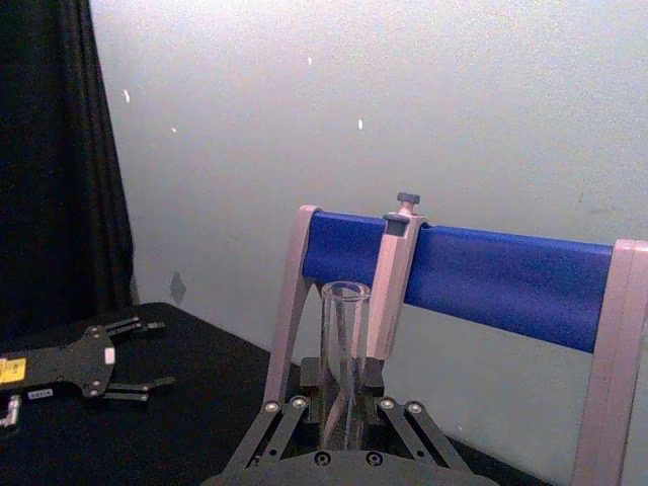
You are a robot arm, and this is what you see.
Q1. Which is closer to the camera if you compare the black curtain at (61, 153) and the spot at (225, 211)?
A1. spot at (225, 211)

Q2. camera to the spot at (545, 321) distance pls
Answer in centimeters. Number only.
A2. 26.2

Q3. Of the spot at (232, 359) and the spot at (71, 319), which has the smaller depth?
A3. spot at (232, 359)

Q4. depth from camera for the spot at (117, 255)
Answer in centimeters. Number only.
A4. 94.6

Q5. Can you measure the spot at (545, 321) to the black curtain at (61, 153), in centimeters? Number only.
A5. 99.1

